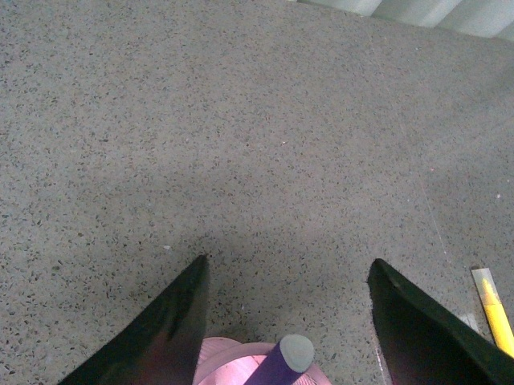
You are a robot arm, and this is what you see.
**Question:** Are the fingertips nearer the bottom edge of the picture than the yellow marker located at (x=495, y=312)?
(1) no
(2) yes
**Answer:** (1) no

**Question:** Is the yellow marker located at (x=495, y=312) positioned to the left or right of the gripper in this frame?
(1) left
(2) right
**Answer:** (2) right

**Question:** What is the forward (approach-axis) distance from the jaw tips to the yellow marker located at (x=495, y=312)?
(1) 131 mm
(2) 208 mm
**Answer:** (1) 131 mm

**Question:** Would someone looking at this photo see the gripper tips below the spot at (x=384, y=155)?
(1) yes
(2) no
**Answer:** (1) yes

